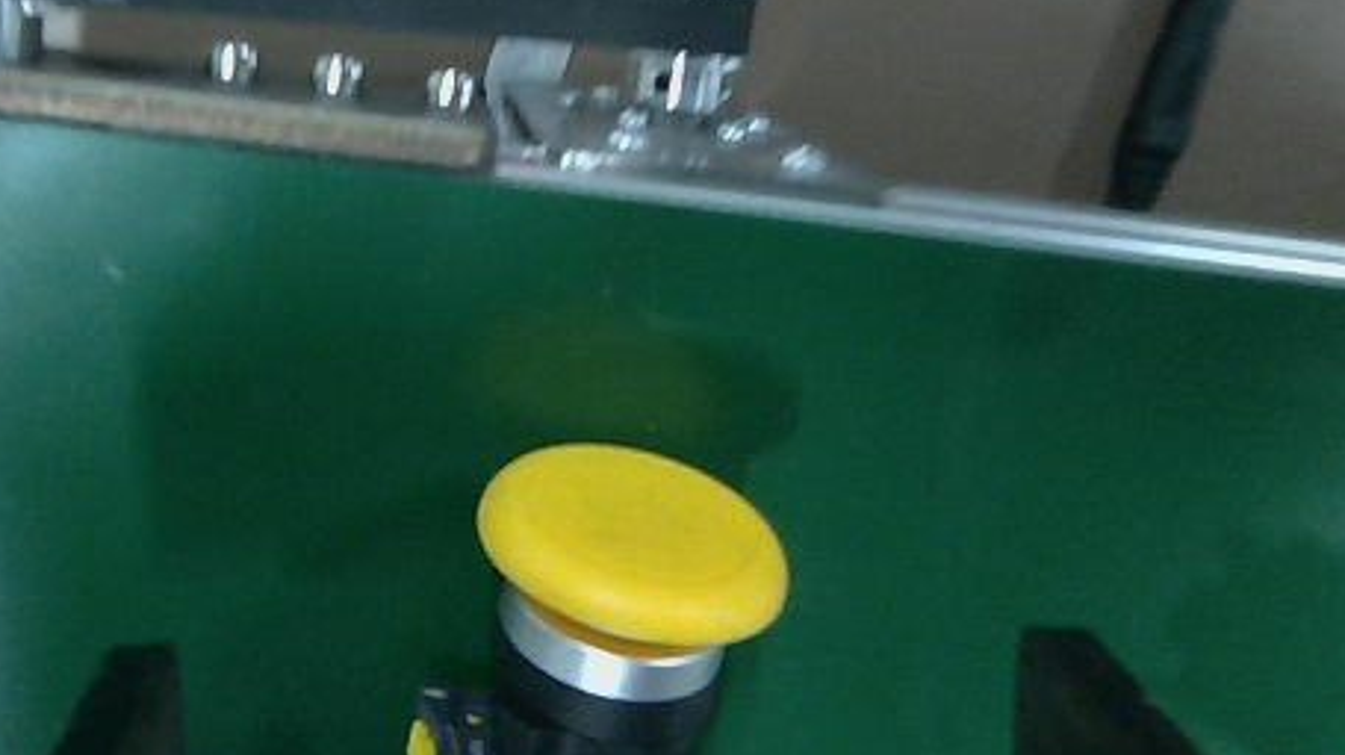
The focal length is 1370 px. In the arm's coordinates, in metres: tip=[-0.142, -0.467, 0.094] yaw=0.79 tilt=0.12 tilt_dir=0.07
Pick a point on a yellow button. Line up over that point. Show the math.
Yellow button: pixel (632, 547)
Where the gripper would land: (576, 634)
Offset right in the picture: about 0.007 m
Offset up in the picture: about 0.010 m
Picture right, in the arm's axes = (cos(yaw), sin(yaw)) = (cos(0.79), sin(0.79)) = (0.704, 0.710)
Picture up, in the arm's axes = (-sin(yaw), cos(yaw)) = (-0.710, 0.704)
Move = offset right * picture right + offset up * picture up = 0.007 * (0.704, 0.710) + 0.010 * (-0.710, 0.704) = (-0.002, 0.012) m
New position = tip + move = (-0.142, -0.467) + (-0.002, 0.012) = (-0.144, -0.455) m
Length of the move = sqrt((-0.002)^2 + 0.012^2) = 0.012 m
Lined up before the move (within 0.02 m)? 0.012 < 0.02, so yes
